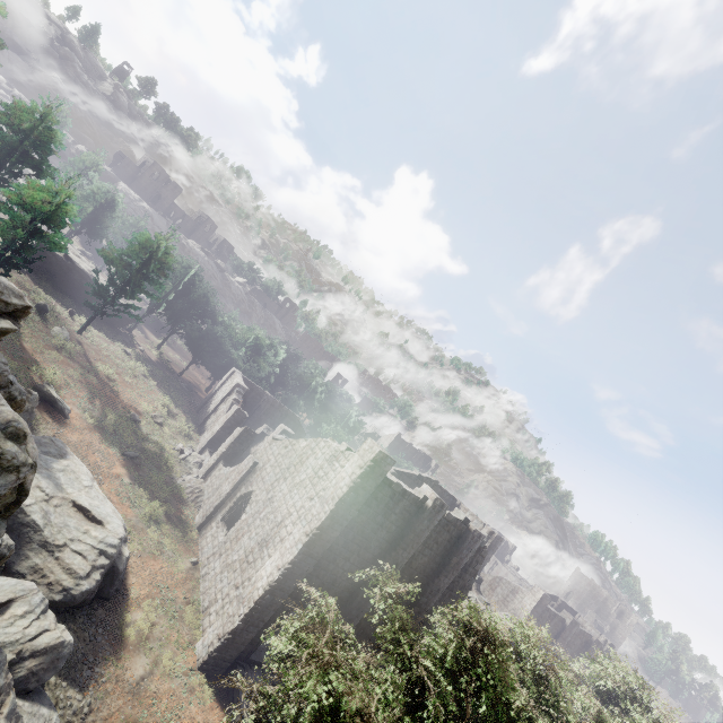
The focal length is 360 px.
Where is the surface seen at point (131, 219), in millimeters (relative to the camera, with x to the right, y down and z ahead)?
(-33168, -20455, 52156)

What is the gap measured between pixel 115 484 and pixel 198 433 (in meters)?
15.6

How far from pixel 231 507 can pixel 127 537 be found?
7047 mm

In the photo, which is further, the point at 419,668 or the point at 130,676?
the point at 130,676

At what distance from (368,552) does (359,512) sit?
273 cm

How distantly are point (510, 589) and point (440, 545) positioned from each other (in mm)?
26496

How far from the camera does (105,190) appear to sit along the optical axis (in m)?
47.3

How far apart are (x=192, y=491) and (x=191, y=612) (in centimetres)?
1003

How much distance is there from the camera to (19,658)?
32.3 feet

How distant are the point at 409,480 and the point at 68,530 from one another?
933 inches

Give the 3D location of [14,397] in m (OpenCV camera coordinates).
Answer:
(-7.56, 0.77, 7.87)

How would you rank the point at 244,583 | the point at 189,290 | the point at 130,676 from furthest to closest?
the point at 189,290
the point at 244,583
the point at 130,676

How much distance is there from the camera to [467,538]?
70.0ft

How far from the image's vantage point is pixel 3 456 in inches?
209

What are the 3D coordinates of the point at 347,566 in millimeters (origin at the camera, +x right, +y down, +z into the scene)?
(-728, 10564, 18625)

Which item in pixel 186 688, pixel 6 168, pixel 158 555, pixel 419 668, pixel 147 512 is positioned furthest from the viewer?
pixel 6 168

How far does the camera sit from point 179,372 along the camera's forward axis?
165 feet

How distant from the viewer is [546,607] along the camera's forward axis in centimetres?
3728

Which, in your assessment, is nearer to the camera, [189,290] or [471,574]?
[471,574]

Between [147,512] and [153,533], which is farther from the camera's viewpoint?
[147,512]

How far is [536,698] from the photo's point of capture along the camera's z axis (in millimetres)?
12375

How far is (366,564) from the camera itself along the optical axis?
62.7 ft

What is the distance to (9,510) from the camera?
584 centimetres
